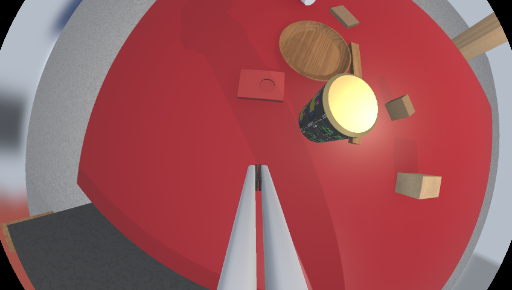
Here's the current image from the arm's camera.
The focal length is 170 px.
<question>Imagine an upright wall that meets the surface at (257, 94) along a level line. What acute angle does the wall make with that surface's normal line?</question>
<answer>About 0°</answer>
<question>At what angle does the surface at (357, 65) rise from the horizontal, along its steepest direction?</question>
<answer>About 0°</answer>
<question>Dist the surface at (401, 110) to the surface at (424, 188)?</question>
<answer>About 0.142 meters</answer>
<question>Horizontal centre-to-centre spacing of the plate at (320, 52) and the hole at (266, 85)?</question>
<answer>About 0.118 meters</answer>
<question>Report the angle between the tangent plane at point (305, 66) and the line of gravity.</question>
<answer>About 89°</answer>
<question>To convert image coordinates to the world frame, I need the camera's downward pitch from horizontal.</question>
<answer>About 87°</answer>
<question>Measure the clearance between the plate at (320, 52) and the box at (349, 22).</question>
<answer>About 0.045 meters</answer>
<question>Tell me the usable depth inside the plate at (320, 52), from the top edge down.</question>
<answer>About 0.013 meters</answer>
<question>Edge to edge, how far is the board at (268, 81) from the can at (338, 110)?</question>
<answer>About 0.032 meters</answer>
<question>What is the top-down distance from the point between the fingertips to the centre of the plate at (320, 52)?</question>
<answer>About 0.215 meters</answer>
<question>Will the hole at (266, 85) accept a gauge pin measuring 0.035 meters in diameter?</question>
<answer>No</answer>
